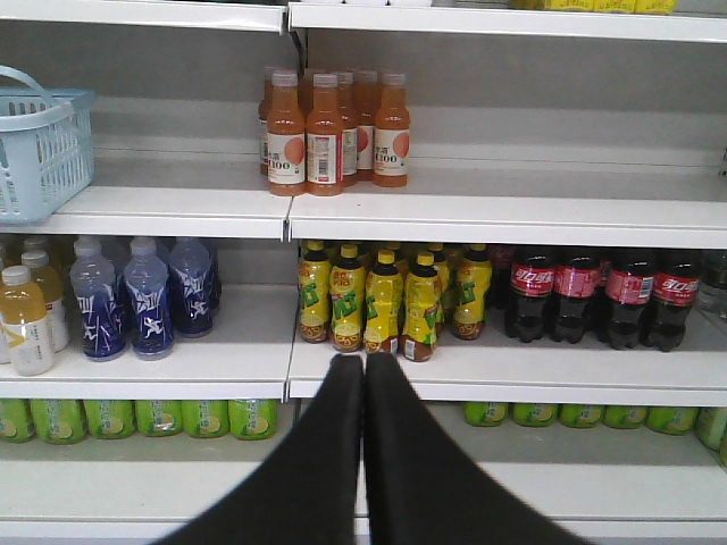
> Can you measure the surface at (x=578, y=201) to the surface at (x=660, y=141)?
33.8cm
> Depth of the surface at (x=399, y=526) from the viewer?
6.2cm
> I want to know how far the surface at (x=660, y=141) is from the camera.
117.2cm
